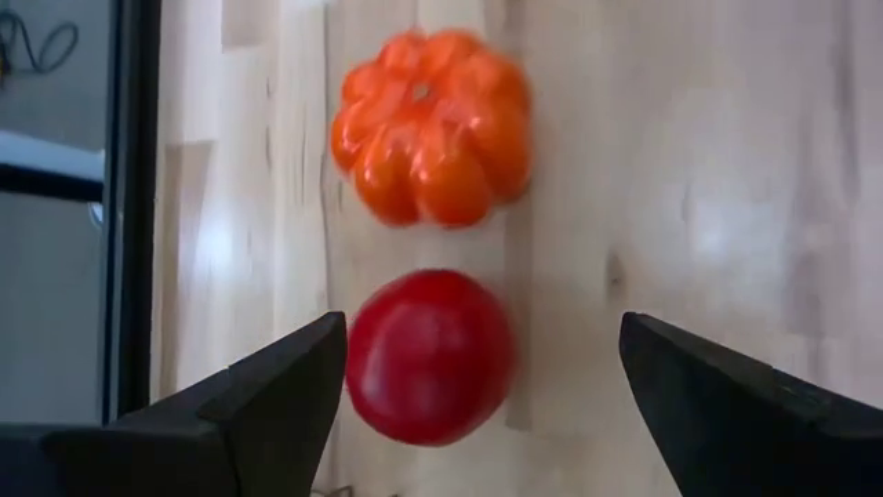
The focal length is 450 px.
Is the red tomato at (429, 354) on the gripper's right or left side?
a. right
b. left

b

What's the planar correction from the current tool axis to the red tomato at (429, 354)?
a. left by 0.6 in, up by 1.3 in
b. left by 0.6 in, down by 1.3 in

b

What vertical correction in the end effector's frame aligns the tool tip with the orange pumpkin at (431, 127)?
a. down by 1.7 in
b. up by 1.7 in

b

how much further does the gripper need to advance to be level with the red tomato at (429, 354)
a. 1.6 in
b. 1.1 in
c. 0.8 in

a

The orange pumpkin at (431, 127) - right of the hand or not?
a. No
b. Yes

a

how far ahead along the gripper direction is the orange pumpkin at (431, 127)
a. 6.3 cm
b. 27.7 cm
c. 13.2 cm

a

